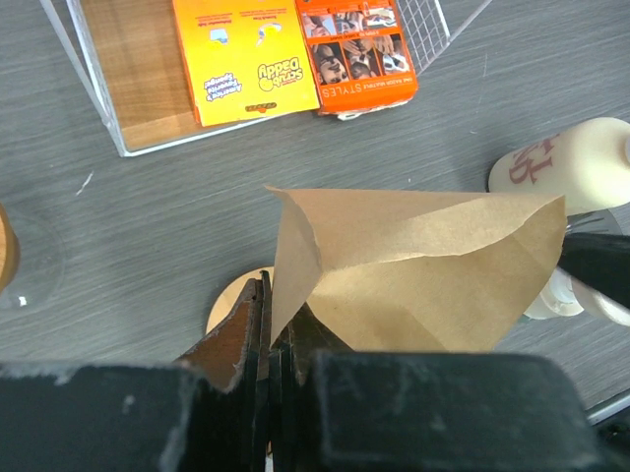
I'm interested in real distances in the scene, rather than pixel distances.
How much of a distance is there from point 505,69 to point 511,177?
5.71 inches

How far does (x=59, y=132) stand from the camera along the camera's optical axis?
35.7 centimetres

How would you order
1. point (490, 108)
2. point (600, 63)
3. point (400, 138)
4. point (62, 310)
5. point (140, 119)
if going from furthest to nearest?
1. point (600, 63)
2. point (490, 108)
3. point (400, 138)
4. point (140, 119)
5. point (62, 310)

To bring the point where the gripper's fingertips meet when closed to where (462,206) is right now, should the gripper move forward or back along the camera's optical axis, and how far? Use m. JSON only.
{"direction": "back", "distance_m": 0.033}

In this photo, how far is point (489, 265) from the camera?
15.6 centimetres

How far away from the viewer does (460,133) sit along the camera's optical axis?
46.7cm

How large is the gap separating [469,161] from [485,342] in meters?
0.336

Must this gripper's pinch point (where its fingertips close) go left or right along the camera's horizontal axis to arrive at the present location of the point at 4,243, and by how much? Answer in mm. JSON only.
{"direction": "left", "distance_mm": 150}

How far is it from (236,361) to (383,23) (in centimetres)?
41.5

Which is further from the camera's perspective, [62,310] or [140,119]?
[140,119]

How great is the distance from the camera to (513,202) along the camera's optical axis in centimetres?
12.0

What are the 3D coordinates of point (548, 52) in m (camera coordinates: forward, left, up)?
(0.512, -0.269, 0.213)

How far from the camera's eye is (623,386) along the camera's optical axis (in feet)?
1.604

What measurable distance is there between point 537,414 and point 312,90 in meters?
0.362

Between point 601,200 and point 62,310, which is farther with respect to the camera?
point 601,200

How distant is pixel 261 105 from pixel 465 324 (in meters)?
0.254

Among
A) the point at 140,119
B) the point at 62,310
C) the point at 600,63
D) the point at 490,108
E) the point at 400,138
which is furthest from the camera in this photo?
the point at 600,63

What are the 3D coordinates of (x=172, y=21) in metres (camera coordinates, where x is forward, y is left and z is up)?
(0.382, 0.132, 0.199)

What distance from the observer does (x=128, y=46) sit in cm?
36.9

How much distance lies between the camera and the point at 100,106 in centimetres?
29.2

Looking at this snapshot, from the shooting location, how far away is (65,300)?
344mm

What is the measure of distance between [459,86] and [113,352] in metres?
0.438

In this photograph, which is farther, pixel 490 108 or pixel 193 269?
pixel 490 108

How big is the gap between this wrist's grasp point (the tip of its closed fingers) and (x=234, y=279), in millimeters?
245

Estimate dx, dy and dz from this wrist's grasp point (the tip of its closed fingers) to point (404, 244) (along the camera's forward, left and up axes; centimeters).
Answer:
(-4.4, -3.6, 1.7)

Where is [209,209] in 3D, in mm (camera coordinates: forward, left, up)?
(386, 98, 24)

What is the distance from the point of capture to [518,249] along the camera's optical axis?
0.486ft
